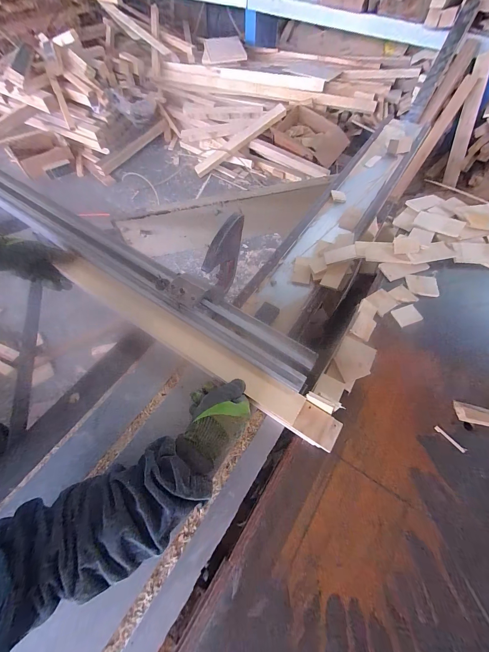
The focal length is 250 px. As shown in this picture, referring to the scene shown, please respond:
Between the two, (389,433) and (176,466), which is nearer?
(176,466)

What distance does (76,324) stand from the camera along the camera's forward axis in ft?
2.129

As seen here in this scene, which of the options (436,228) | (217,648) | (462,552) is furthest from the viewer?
(436,228)

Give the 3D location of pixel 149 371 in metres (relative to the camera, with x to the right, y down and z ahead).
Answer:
(-0.183, 0.087, 0.492)

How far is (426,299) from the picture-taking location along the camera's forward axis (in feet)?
1.928

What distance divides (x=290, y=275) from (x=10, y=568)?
29.97 inches

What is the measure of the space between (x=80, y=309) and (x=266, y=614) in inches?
27.06

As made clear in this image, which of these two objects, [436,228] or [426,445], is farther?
[436,228]

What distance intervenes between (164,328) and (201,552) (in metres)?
0.364

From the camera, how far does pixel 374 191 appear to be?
1032mm

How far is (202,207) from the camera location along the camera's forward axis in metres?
1.223

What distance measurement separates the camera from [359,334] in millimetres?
510

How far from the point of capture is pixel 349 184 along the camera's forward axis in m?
1.018

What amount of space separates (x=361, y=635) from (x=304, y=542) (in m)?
0.109

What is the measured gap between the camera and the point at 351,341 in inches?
19.61

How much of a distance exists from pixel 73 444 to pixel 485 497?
2.202 ft

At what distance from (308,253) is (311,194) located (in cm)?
71.3

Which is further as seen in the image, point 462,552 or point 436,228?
point 436,228

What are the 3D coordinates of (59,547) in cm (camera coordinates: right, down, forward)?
(-20.1, 24.0, 27.6)

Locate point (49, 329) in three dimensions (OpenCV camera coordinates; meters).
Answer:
(-0.481, 0.008, 0.626)

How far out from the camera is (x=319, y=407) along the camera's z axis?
0.425 meters

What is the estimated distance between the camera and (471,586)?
1.144 feet

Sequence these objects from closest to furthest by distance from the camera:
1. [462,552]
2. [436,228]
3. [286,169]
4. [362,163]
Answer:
1. [462,552]
2. [436,228]
3. [362,163]
4. [286,169]
